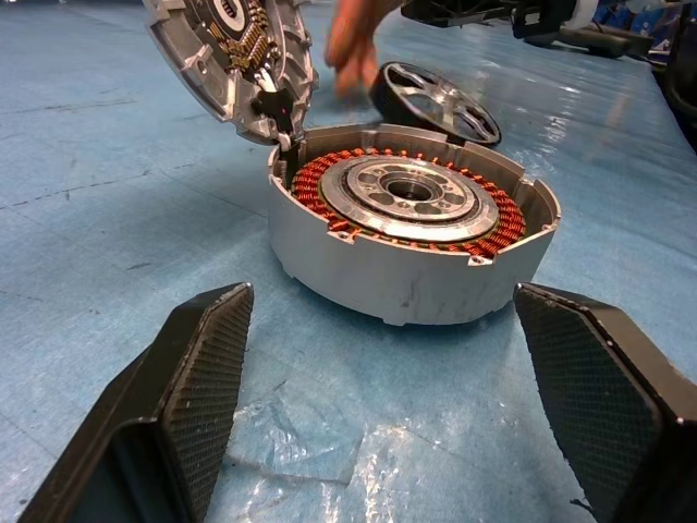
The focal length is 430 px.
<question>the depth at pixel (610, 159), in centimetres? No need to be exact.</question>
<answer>30 centimetres</answer>
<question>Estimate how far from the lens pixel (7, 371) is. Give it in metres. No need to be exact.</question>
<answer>0.10 metres</answer>
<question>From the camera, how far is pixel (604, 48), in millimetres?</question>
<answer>857 millimetres</answer>
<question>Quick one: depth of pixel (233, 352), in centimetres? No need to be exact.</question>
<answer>10 centimetres</answer>
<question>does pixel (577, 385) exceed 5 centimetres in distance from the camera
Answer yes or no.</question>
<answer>yes</answer>
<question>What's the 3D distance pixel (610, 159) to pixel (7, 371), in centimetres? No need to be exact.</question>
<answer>35 centimetres</answer>
